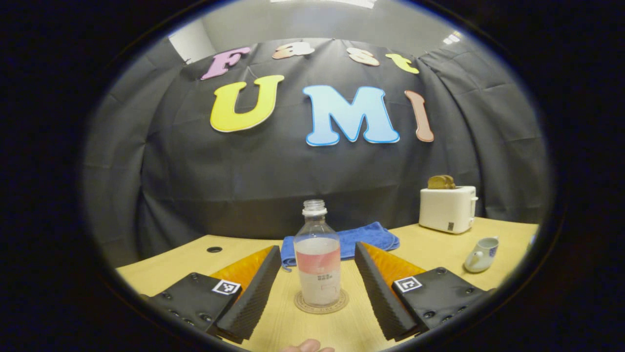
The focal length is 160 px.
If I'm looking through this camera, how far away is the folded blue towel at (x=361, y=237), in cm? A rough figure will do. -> 46 cm
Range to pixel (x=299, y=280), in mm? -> 281 mm
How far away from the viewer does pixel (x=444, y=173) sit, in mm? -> 578 mm
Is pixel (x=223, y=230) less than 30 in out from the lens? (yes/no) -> yes
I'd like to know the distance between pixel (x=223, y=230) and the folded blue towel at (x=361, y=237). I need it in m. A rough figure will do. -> 0.55 m
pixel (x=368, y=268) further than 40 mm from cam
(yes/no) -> yes
